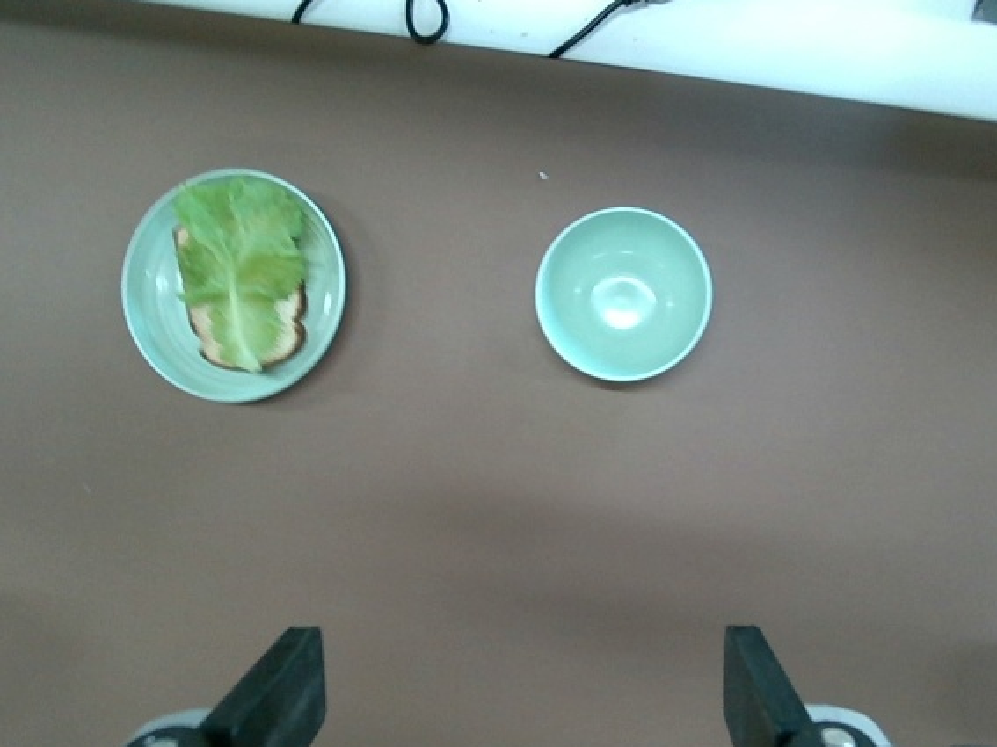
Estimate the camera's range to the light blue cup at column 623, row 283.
56.5 centimetres

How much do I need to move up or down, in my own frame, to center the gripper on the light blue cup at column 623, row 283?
up 10.9 centimetres

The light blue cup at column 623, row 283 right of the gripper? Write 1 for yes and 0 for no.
1

